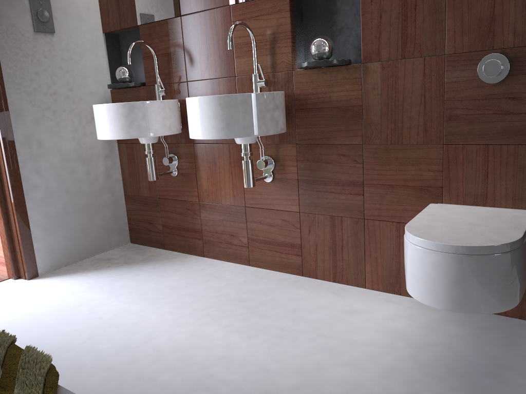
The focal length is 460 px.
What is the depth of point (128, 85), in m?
2.591
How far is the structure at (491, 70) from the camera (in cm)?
152.0
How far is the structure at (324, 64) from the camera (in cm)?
188.7
